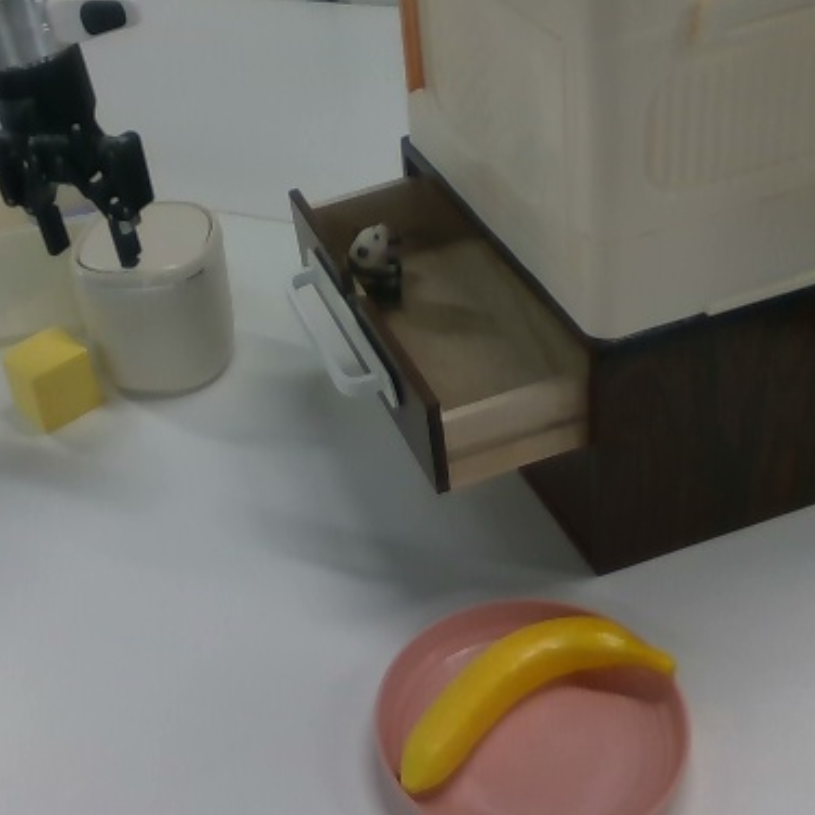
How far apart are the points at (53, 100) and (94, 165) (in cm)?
6.6
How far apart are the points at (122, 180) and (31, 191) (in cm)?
9.3
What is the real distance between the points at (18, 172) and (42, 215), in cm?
3.9
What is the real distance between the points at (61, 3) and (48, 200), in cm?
18.6
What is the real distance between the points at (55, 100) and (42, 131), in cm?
2.5
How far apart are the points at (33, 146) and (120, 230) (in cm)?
9.1
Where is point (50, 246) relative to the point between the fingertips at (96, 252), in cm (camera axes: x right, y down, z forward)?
-3.7, -0.5, 0.7
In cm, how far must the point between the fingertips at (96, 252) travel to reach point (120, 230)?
4.9
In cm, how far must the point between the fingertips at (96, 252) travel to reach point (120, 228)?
5.1
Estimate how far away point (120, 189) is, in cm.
97.4
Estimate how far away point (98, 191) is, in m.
0.988
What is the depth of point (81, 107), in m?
0.963
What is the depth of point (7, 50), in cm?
91.9
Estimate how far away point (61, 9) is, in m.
0.919
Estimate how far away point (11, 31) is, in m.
0.912
